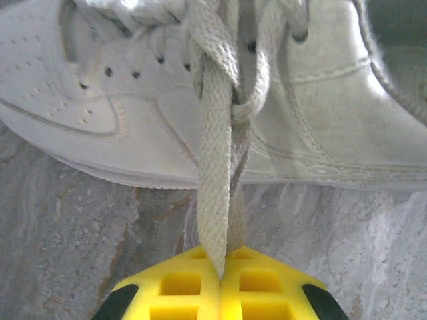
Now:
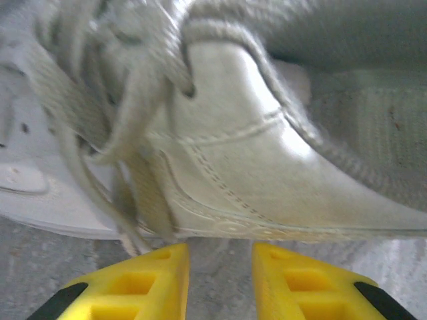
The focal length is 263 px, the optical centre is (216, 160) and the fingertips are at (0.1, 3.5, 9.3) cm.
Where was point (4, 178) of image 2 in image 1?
[76, 118]
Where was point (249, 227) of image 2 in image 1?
[307, 166]
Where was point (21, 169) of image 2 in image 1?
[95, 110]
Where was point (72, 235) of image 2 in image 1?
[118, 182]
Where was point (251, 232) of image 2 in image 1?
[306, 171]
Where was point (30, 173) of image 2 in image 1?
[104, 114]
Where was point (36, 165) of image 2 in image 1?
[112, 107]
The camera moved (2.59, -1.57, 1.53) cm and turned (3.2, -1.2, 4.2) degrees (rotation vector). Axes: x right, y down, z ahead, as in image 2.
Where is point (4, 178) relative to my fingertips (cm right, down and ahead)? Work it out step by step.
Same point in image 1: (76, 118)
Lens distortion: small
Without the rotation = (76, 118) rotated by (-3.2, 1.2, -4.2) degrees = (82, 143)
Parallax in x = 82 - 4 = 78 px
Pixels from centre = 82 - 216 = -134 px
Depth = (focal length · move right - pixels from centre · move ahead) / parallax = (263 · 2.59 - (-134) · 1.53) / 78 = (681.17 - (-205.02)) / 78 = 886.19 / 78 = 11.4 cm
Right of the camera ≈ -9.4 cm
Down from the camera ≈ 0.8 cm
Offset = (right, down, depth) - fingertips = (-9.4, 0.8, 11.4) - (0.1, 3.5, 9.3) = (-9.5, -2.7, 2.1) cm
Between the fingers? no
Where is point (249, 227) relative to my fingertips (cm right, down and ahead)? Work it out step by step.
Same point in image 1: (307, 166)
Lens distortion: small
Without the rotation = (307, 166) rotated by (-3.2, 1.2, -4.2) degrees = (314, 174)
Parallax in x = 314 - 249 = 65 px
Pixels from centre = 314 - 216 = 98 px
Depth = (focal length · move right - pixels from centre · move ahead) / parallax = (263 · 2.59 - 98 · 1.53) / 65 = (681.17 - 149.94) / 65 = 531.23 / 65 = 8.2 cm
Right of the camera = (x - centre x) · depth / focal length = (249 - 216) · 8.2 / 263 = 1.0 cm
Down from the camera = (y - centre y) · depth / focal length = (227 - 160) · 8.2 / 263 = 2.1 cm
Offset = (right, down, depth) - fingertips = (1.0, 2.1, 8.2) - (0.1, 3.5, 9.3) = (0.9, -1.4, -1.1) cm
Between the fingers? maybe
